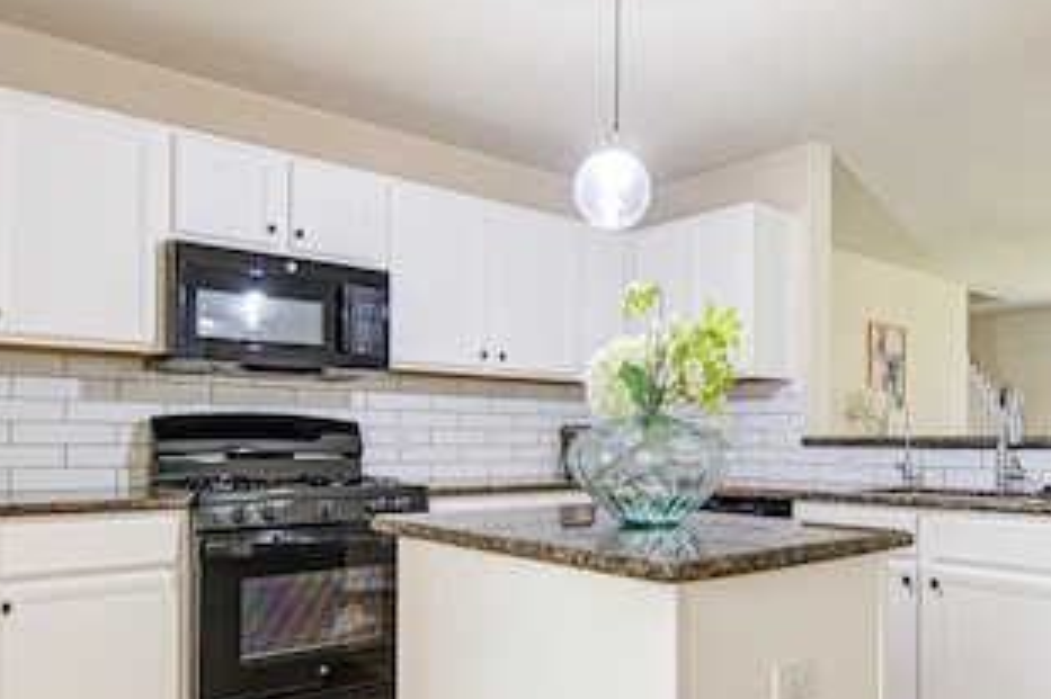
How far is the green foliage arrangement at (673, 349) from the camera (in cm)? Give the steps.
Opposite edges: (589, 357), (740, 357)
True span ≈ 29.9 cm
Span in pixels = 740 − 589 = 151 px
Focal length ≈ 930 px
Distance = focal length × true span ÷ span in pixels = 930 × 29.9 ÷ 151 = 184.2 cm
